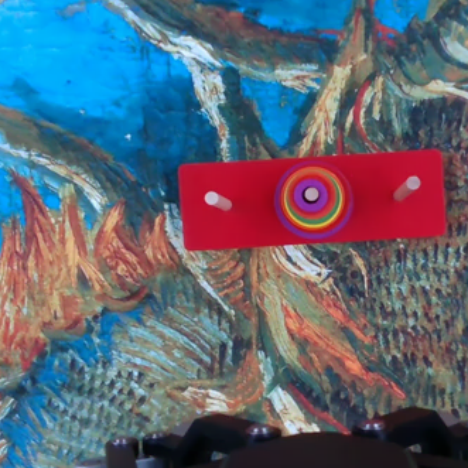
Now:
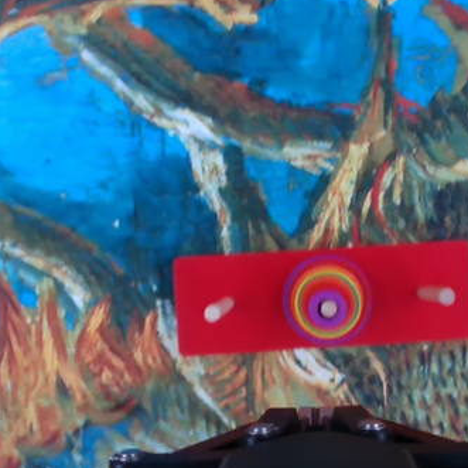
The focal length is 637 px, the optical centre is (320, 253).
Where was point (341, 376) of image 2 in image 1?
[327, 271]
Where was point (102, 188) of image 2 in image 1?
[116, 106]
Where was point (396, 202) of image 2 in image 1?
[376, 118]
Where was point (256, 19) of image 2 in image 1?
out of view
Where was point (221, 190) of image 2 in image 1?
[220, 107]
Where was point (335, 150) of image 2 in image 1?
[321, 71]
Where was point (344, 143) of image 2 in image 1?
[329, 65]
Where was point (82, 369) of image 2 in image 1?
[100, 263]
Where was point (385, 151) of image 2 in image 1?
[365, 73]
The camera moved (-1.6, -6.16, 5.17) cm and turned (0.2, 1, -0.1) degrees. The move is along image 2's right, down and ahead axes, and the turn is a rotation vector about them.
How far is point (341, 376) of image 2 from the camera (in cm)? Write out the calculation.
Match in image 1: (327, 271)
Lens distortion: small
With the camera's turn undone = (327, 271) rotated by (-0.2, -1, 0.1) degrees = (316, 273)
Shift in y = 273 - 376 = -103 px
Pixels from centre = 273 - 253 = 20 px
Depth = (focal length * move down - pixels from centre * move ahead) / shift = (637 * (-6.16) - 20 * 5.17) / (-103) = (-3923.92 - 103.4) / (-103) = -4027.32 / (-103) = 39.1 cm
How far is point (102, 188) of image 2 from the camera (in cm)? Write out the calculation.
Match in image 1: (116, 106)
Lens distortion: small
With the camera's turn undone = (116, 106) rotated by (-0.2, -1, 0.1) degrees = (104, 107)
Shift in y = 107 - 188 = -81 px
Pixels from centre = 107 - 253 = -146 px
Depth = (focal length * move down - pixels from centre * move ahead) / shift = (637 * (-6.16) - (-146) * 5.17) / (-81) = (-3923.92 - (-754.82)) / (-81) = -3169.1 / (-81) = 39.1 cm
